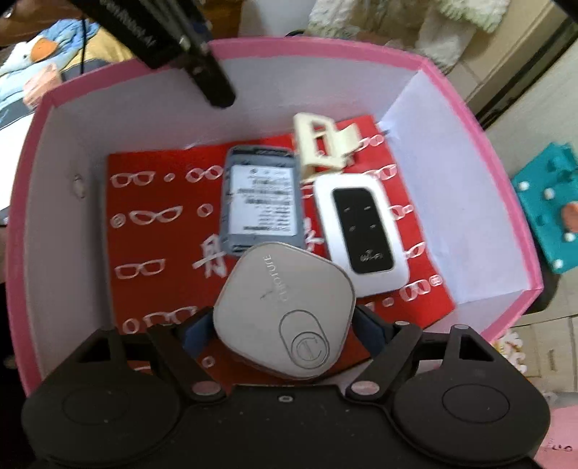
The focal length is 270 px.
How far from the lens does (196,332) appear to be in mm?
108

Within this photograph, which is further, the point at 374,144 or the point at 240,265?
the point at 374,144

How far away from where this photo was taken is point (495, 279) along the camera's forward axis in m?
0.164

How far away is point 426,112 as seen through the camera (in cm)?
19.0

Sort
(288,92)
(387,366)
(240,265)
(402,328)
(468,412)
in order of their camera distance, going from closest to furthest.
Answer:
1. (468,412)
2. (387,366)
3. (402,328)
4. (240,265)
5. (288,92)

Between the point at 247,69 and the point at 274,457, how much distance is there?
195mm

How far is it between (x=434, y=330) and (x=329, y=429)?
6.52 inches

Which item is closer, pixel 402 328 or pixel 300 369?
pixel 402 328

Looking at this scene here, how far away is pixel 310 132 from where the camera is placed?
8.12 inches

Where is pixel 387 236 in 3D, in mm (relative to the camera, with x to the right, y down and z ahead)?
(80, -12, 201)

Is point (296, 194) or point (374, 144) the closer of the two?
point (296, 194)

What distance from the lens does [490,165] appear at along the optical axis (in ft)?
0.490

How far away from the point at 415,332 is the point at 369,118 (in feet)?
0.725

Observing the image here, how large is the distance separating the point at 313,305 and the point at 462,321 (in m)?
0.116

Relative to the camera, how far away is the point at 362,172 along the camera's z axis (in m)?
0.225

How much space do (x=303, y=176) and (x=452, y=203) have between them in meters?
0.129

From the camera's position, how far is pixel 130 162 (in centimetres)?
18.0

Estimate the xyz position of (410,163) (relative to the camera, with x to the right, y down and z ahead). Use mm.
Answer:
(119, -83, 227)

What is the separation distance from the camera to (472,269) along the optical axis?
0.614ft

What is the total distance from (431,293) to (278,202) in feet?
0.486

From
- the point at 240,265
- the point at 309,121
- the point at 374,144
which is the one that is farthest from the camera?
the point at 374,144

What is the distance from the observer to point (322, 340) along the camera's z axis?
0.122m

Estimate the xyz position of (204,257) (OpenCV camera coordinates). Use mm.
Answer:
(-55, 4, 179)
